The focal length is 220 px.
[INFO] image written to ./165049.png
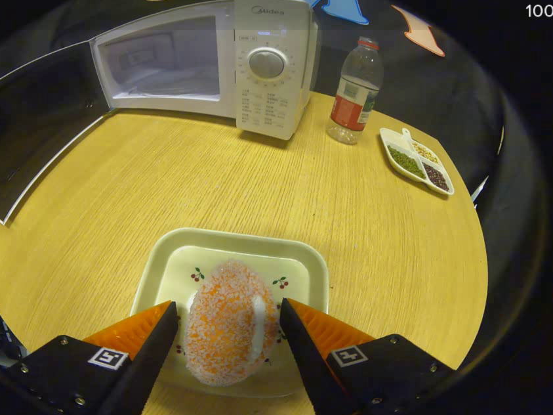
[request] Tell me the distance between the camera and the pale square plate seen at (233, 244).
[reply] around 0.176 metres
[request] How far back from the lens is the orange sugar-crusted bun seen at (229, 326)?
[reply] around 0.111 metres
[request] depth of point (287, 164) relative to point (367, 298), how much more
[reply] around 0.099 metres
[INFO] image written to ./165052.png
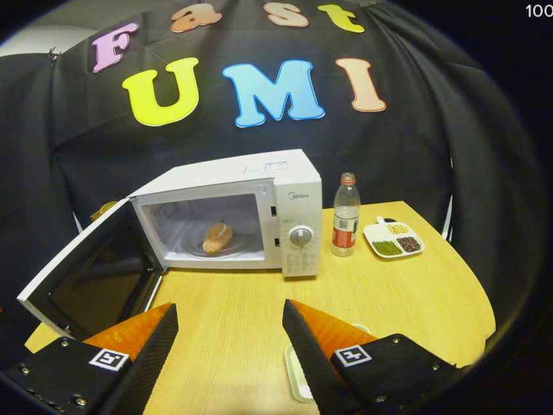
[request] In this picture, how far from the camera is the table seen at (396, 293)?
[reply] around 0.358 metres
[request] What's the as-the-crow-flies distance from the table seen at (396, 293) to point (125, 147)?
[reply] around 1.027 metres
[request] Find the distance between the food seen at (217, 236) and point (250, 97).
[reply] around 0.581 metres
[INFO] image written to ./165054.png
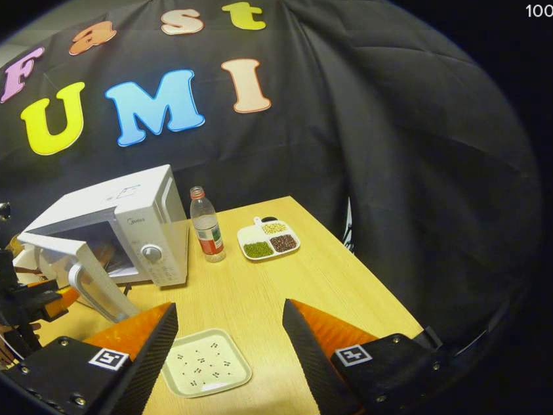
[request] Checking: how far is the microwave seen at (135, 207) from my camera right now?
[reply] around 0.309 metres
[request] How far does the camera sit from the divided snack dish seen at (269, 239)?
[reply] around 0.565 metres
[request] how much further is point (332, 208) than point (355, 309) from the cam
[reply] around 0.608 metres
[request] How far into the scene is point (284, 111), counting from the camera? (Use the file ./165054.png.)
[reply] around 0.749 metres
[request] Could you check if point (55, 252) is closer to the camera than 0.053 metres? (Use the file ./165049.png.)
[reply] no
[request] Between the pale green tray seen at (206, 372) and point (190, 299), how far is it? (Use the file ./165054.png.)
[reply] around 0.200 metres
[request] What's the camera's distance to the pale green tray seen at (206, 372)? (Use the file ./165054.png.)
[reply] around 0.234 metres
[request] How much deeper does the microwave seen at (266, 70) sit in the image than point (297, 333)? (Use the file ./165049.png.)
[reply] around 0.083 metres
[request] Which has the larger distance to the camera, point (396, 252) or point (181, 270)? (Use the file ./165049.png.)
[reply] point (396, 252)
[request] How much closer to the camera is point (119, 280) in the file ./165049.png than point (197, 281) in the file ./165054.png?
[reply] 0.308 metres
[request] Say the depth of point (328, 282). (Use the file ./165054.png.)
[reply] around 0.428 metres
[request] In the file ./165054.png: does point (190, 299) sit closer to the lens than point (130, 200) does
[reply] no
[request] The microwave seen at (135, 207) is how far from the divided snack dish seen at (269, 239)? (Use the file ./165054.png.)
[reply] around 0.357 metres
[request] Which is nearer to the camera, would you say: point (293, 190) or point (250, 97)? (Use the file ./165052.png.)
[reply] point (293, 190)
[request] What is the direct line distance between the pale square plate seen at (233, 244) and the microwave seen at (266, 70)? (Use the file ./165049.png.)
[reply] around 0.214 metres
